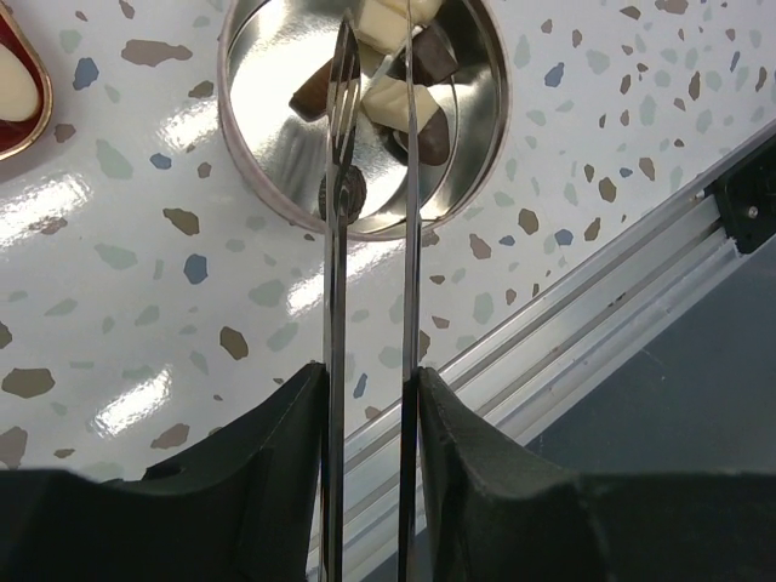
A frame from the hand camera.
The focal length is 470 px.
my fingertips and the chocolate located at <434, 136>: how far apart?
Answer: Approx. 15.4 centimetres
